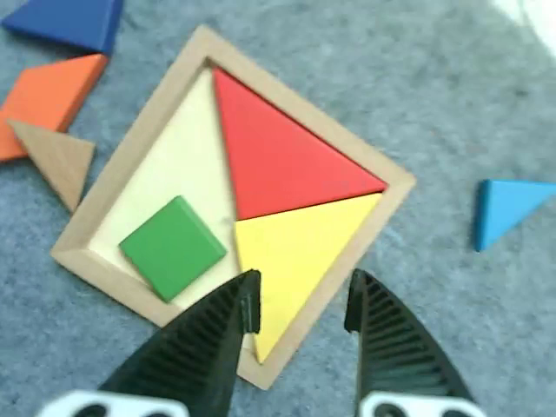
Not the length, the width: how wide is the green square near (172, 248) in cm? 3.5 cm
